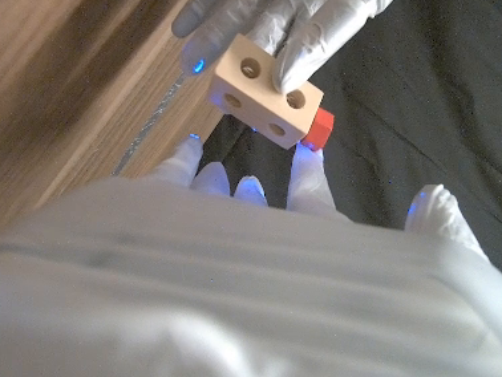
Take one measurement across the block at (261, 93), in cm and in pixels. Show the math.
True size ≈ 6.6 cm
Opposite edges: (218, 62), (310, 128)
Size in the image = √((310 − 218)² + (128 − 62)²) = 113 px
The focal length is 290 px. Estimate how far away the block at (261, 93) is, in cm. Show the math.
Distance from the camera = focal length × true size / size in the image = 290 × 6.6 / 113 = 16.9 cm
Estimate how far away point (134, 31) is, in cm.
24.1
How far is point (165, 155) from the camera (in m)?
0.454
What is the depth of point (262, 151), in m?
0.620
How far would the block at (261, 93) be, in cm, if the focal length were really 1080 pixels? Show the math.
Distance from the camera = focal length × true size / size in the image = 1080 × 6.6 / 113 = 63.1 cm
